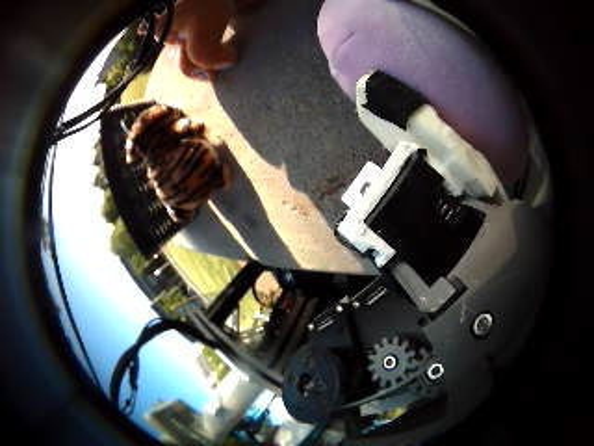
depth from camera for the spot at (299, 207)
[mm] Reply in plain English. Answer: Seen from the camera, the spot at (299, 207) lies at a depth of 150 mm.
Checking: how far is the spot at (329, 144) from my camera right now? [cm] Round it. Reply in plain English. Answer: In camera coordinates, the spot at (329, 144) has a depth of 10 cm.
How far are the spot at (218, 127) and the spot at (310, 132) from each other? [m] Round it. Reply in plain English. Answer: Taking depth into account, the spot at (218, 127) and the spot at (310, 132) are 0.11 m apart.
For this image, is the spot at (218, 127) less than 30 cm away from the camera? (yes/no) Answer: Yes.
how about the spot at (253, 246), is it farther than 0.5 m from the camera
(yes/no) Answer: No.
